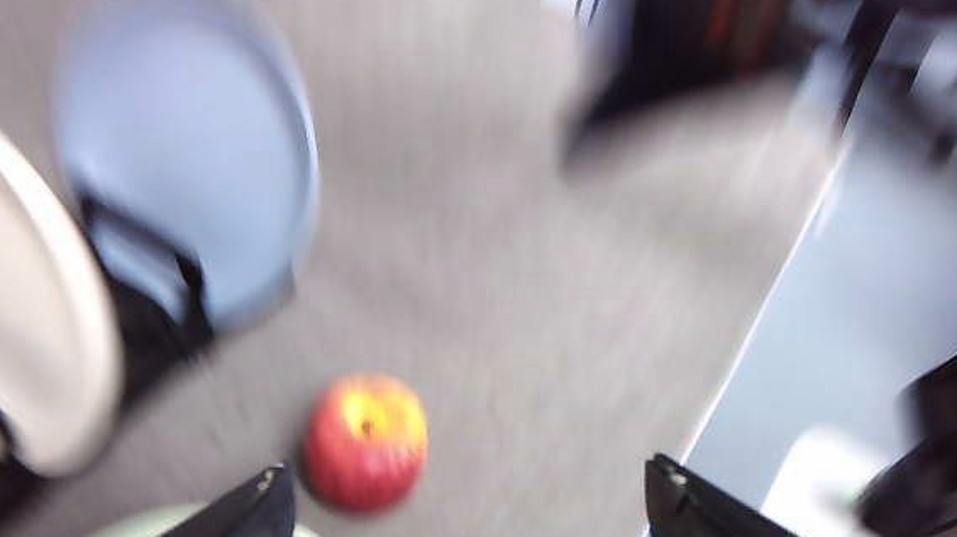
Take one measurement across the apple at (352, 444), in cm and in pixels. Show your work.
Physical span ≈ 7.1 cm
Edge pixels: (302, 444), (427, 444)
Apparent span = 427 - 302 = 125 px
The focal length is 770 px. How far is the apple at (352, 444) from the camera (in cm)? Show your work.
Depth = focal length · physical span / apparent span = 770 · 7.1 / 125 = 43.7 cm
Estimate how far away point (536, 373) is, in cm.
55.6
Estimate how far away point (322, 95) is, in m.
0.699
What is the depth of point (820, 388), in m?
1.573
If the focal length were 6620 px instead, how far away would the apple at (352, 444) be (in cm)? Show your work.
Depth = focal length · physical span / apparent span = 6620 · 7.1 / 125 = 376.0 cm
